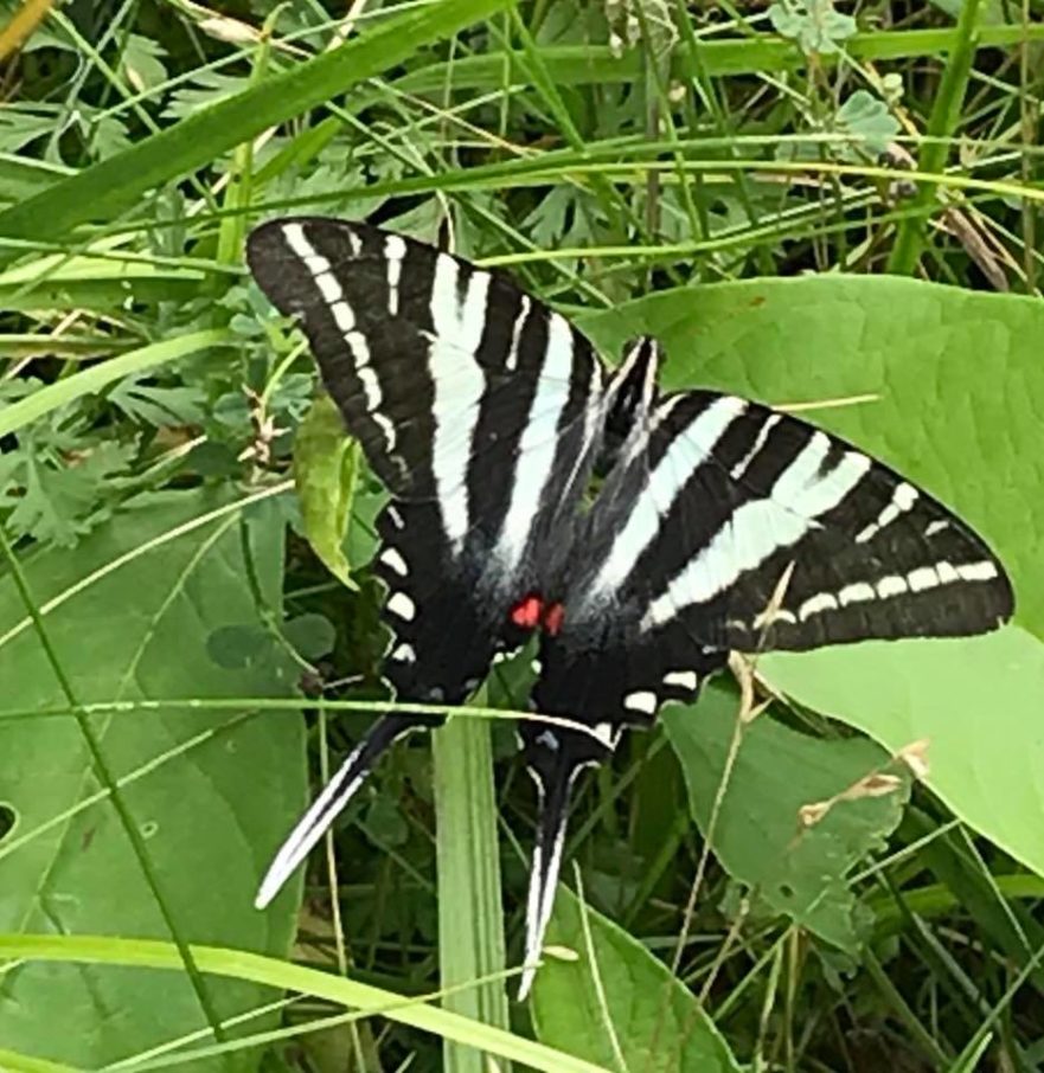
the small green leaflet at [327, 484] depth (from camera) (cm): 29
the zebra swallowtail butterfly at [580, 566] depth (from camera) (cm): 30
the broad green leaf at [780, 803] depth (from camera) (cm): 31
